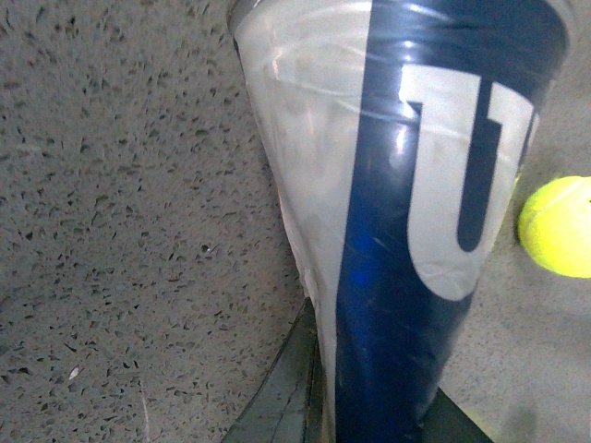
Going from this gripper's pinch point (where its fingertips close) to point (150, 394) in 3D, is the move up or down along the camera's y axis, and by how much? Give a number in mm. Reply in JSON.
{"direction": "down", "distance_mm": 32}

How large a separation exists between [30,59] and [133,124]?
28mm

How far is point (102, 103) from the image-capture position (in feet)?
0.335

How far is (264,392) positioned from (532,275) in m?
0.267

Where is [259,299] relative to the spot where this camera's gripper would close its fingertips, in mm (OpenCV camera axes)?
(-21, 5, 37)

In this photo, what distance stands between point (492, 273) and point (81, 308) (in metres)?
0.229

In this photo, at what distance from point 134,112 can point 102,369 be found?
0.255ft

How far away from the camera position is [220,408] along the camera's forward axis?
13.3 cm

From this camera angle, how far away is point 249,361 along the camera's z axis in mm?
138

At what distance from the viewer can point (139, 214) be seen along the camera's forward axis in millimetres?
111

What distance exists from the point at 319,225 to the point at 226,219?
0.067 m

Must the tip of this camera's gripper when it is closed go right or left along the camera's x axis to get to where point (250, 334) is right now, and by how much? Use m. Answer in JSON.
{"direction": "left", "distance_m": 0.025}

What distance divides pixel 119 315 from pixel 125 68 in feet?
0.238

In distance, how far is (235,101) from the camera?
12.3cm

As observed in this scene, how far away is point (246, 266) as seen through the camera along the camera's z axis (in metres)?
0.132

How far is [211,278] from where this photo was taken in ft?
0.412

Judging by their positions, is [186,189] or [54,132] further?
[186,189]

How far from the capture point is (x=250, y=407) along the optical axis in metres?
0.063

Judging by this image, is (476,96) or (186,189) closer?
(476,96)

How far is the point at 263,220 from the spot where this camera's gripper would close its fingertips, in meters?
0.046

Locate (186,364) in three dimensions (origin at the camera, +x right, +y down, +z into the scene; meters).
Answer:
(-0.037, 0.047, 0.124)

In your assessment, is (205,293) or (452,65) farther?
(205,293)

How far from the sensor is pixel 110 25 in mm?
101

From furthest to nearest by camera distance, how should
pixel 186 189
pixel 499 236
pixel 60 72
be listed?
pixel 499 236 > pixel 186 189 > pixel 60 72

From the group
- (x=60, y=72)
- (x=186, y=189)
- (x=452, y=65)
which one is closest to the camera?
(x=452, y=65)

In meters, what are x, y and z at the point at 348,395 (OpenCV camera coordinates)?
(0.009, 0.029, 0.063)

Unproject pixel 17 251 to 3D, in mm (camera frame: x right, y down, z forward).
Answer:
(-73, 7, 95)
